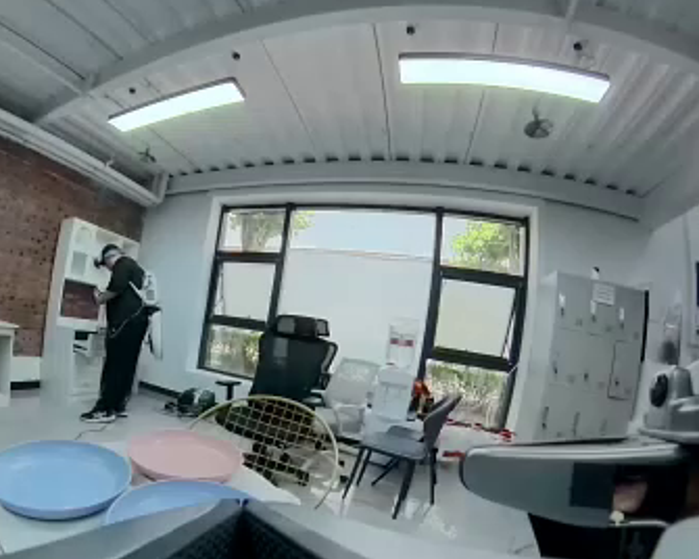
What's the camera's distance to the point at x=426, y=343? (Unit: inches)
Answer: 127.0 in
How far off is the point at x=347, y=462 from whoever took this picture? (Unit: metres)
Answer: 2.328 m
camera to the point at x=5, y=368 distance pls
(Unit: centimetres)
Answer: 146.4 cm
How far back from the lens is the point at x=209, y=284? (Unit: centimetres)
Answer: 362.2 cm
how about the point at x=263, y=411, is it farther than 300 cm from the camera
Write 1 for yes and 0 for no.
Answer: 0
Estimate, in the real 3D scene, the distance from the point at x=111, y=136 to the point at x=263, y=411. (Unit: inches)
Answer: 127.3 in
